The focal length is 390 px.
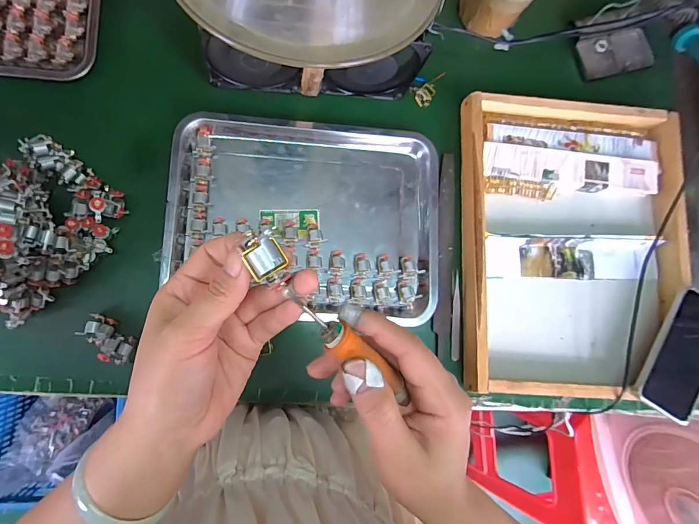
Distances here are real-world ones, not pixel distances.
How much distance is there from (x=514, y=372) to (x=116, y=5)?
729 mm

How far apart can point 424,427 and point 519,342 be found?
0.411m

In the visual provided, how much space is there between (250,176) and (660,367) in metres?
0.580

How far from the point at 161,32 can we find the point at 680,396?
0.824m

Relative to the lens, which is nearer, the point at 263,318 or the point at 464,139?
the point at 263,318

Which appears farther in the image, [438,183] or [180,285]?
[438,183]

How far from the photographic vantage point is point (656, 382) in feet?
1.775

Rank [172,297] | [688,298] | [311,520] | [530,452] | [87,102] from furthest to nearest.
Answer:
[530,452]
[688,298]
[87,102]
[311,520]
[172,297]

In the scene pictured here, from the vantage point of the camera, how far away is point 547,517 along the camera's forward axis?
3.163 feet

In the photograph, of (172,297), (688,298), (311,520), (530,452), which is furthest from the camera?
(530,452)

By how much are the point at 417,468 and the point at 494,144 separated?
472 mm

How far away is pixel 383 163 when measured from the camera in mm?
549

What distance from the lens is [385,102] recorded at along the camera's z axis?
577 millimetres

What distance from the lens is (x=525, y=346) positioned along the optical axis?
1.867 ft

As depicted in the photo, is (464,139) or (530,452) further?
(530,452)

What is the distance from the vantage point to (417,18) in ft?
1.005

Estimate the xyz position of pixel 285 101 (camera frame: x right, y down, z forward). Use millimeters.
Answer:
(-94, -230, 552)

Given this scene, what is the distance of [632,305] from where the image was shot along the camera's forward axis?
0.549 metres

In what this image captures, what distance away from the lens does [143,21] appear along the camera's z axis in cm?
49.4

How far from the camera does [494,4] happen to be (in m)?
0.562

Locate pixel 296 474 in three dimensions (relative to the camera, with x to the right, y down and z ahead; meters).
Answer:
(-0.047, 0.185, 0.337)

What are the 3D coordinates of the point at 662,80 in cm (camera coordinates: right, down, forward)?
(48.7, -28.7, 67.8)

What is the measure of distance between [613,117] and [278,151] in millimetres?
465
